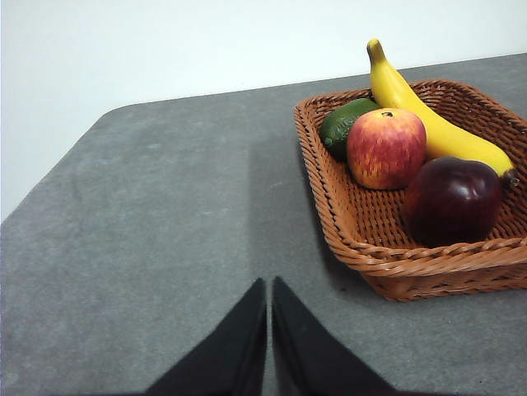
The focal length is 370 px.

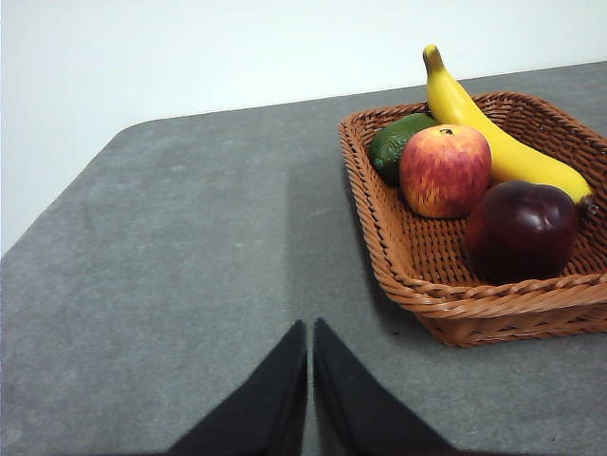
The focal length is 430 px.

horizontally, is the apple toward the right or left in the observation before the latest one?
right

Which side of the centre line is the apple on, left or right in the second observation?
right

